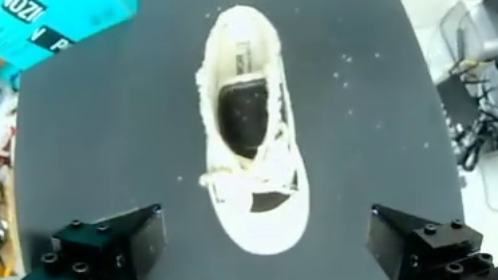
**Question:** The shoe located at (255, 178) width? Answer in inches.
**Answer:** 3

